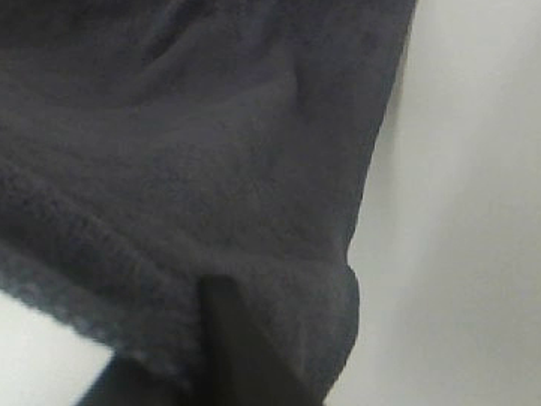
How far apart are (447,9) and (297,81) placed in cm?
10.0

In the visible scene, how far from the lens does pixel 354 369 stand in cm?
44.4

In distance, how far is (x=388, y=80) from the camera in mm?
448

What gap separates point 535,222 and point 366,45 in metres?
0.14

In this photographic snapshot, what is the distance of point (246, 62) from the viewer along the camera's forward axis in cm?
45.0

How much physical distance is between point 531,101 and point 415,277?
0.404 feet

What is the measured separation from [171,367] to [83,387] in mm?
373

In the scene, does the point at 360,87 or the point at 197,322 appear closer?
the point at 197,322

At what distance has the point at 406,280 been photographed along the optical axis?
44.8 centimetres

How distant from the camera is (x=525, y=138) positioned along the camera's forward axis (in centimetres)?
45.4

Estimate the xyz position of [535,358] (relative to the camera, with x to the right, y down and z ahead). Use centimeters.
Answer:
(14.6, 8.5, 44.8)

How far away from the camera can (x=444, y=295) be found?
0.45m

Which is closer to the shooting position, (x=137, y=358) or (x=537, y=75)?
(x=137, y=358)

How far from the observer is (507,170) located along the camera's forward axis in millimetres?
452

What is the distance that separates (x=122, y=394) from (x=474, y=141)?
0.40 metres

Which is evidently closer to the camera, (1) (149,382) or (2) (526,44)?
(1) (149,382)

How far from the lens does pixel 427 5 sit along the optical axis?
0.46 meters

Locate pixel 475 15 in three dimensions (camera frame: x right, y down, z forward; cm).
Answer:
(12.1, -11.2, 45.7)

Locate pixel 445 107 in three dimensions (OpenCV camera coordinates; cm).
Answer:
(10.2, -5.7, 45.3)

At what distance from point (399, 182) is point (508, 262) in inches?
2.94

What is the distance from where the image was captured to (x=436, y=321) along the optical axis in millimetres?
447
